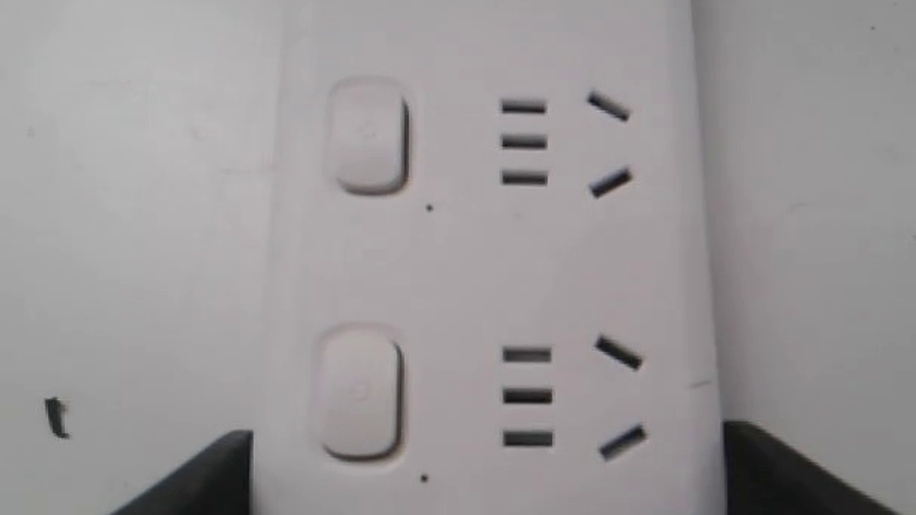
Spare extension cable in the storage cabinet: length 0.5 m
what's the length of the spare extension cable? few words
0.5 m
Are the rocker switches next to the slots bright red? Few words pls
No, they're white.
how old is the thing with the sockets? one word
Unknown
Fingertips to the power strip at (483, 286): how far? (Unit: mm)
38 mm
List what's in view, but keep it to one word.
Sockets
